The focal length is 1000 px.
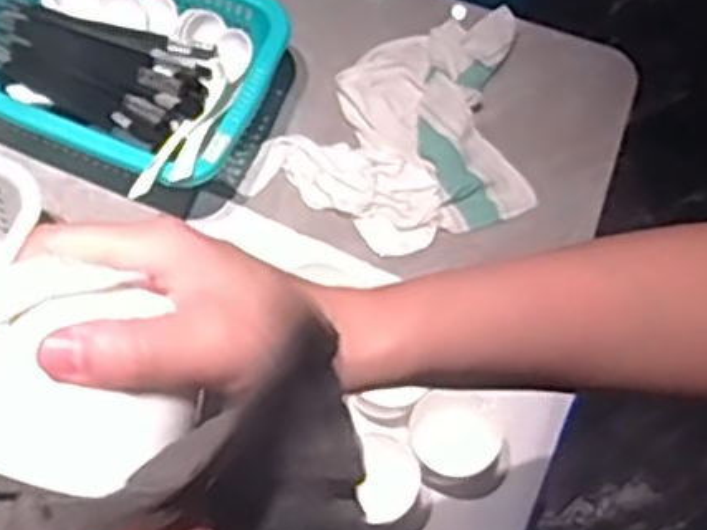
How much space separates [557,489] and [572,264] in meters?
1.21

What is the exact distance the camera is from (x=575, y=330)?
1.275ft

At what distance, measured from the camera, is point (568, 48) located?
977mm

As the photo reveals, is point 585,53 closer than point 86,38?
No

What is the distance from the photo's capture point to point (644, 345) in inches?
15.36

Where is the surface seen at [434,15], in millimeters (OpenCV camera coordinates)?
(79, -243, 992)

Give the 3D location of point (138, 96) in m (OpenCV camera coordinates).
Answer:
(-0.180, -0.140, 0.836)

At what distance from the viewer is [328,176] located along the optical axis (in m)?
0.90

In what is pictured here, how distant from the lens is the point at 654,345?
1.282ft

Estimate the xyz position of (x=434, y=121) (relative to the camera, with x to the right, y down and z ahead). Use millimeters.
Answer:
(73, -130, 917)

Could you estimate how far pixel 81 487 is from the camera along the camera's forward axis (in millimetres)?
304

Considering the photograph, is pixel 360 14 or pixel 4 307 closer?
pixel 4 307

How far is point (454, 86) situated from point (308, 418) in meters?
0.64

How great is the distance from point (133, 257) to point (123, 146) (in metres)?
0.50

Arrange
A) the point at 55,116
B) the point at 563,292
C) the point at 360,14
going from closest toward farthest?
the point at 563,292 < the point at 55,116 < the point at 360,14

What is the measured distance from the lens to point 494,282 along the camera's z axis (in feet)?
1.28

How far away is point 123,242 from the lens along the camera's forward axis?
1.116 feet

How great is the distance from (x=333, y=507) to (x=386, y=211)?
1.770ft

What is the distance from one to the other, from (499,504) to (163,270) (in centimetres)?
54.3

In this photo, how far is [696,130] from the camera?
5.587 feet

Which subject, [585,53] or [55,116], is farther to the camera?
[585,53]

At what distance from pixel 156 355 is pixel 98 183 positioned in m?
0.63

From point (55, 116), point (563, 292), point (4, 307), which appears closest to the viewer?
point (4, 307)
